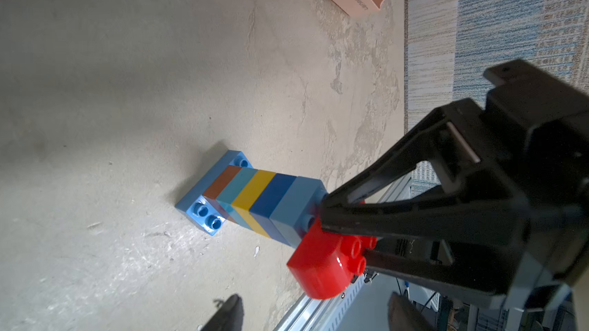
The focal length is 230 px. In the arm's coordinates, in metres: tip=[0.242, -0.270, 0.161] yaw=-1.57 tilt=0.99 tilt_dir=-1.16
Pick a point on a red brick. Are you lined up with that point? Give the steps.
Red brick: pixel (323, 264)
Where the gripper would land, going straight down: (169, 232)
Offset right in the picture: about 0.012 m
Offset up in the picture: about 0.010 m (measured in the arm's xy plane; from this camera angle, the point appears below the landing spot)
Picture right, in the arm's axes = (cos(yaw), sin(yaw)) = (cos(-1.57), sin(-1.57)) = (0.001, -1.000)
Picture up, in the arm's axes = (-sin(yaw), cos(yaw)) = (1.000, 0.001)
Move = offset right * picture right + offset up * picture up = 0.012 * (0.001, -1.000) + 0.010 * (1.000, 0.001) = (0.010, -0.012) m
Target = tip + move = (0.242, -0.270) + (0.010, -0.012) = (0.252, -0.282) m
Distance to move = sqrt(0.010^2 + (-0.012)^2) = 0.016 m
Lined up (within 0.02 m)? 0.016 < 0.02, so yes
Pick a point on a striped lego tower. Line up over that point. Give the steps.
Striped lego tower: pixel (258, 200)
Where the gripper would land, going straight down: (169, 232)
Offset right in the picture: about 0.025 m
Offset up in the picture: about 0.028 m
Picture right, in the arm's axes = (cos(yaw), sin(yaw)) = (cos(-1.57), sin(-1.57)) = (0.001, -1.000)
Picture up, in the arm's axes = (-sin(yaw), cos(yaw)) = (1.000, 0.001)
Move = offset right * picture right + offset up * picture up = 0.025 * (0.001, -1.000) + 0.028 * (1.000, 0.001) = (0.028, -0.025) m
Target = tip + move = (0.242, -0.270) + (0.028, -0.025) = (0.270, -0.295) m
Distance to move = sqrt(0.028^2 + (-0.025)^2) = 0.038 m
Lined up before moving (within 0.02 m)? 0.038 >= 0.02, so no
